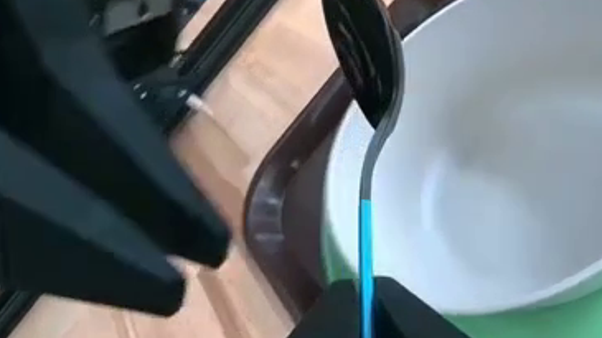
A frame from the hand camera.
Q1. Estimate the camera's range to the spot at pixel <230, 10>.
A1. 64.0 cm

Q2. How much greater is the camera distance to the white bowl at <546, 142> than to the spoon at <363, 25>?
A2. 13.7 cm

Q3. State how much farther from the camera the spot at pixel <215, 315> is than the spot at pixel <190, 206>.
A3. 30.1 cm

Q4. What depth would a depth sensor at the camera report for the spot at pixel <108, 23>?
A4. 17.1 cm

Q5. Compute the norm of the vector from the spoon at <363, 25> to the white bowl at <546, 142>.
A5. 17.9 cm

